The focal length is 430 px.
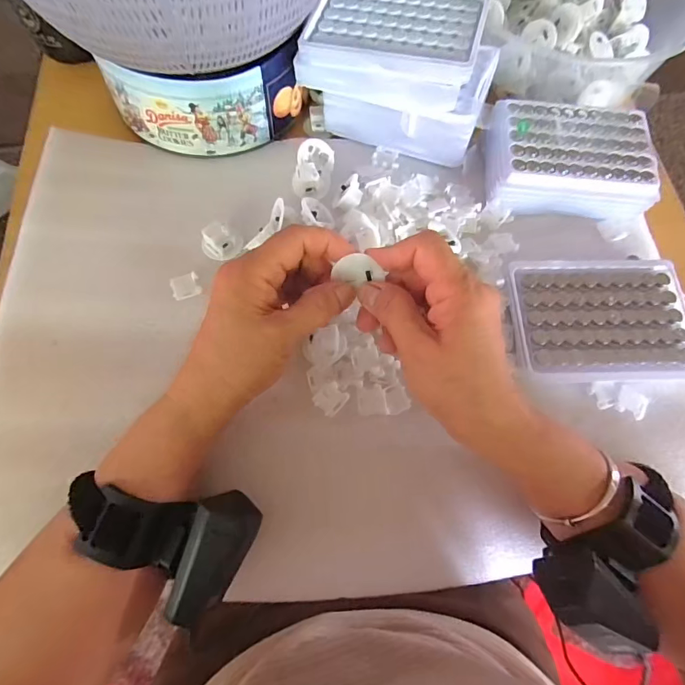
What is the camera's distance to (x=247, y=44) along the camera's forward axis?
31.7 centimetres

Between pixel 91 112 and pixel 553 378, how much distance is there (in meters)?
0.481

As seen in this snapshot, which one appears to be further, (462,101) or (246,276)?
(462,101)

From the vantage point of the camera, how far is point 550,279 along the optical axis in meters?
0.328

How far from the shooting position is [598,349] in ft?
1.018

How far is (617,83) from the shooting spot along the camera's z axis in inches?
16.29

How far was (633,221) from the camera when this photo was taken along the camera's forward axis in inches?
14.47

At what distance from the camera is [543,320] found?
0.318 meters

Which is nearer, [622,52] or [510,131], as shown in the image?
[510,131]

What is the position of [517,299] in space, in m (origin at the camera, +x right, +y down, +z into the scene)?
(0.131, -0.032, 0.324)

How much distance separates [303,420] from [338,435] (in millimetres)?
27

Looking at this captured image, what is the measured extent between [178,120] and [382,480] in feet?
1.081

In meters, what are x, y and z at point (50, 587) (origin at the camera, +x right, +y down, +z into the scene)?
(-0.152, 0.128, 0.224)

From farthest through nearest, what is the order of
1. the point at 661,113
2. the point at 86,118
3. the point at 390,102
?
the point at 661,113 > the point at 86,118 > the point at 390,102

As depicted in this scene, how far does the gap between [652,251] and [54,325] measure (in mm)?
471

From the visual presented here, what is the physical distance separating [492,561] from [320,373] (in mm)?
174

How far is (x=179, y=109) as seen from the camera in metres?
0.347

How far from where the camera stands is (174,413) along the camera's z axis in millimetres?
239

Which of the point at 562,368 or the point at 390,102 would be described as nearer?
the point at 562,368

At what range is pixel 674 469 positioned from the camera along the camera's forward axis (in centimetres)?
29.8

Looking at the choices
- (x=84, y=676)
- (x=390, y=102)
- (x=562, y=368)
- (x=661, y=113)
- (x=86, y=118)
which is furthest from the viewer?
(x=661, y=113)

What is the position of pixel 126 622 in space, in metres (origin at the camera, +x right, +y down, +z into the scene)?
(-0.120, 0.156, 0.240)

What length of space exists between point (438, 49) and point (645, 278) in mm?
233
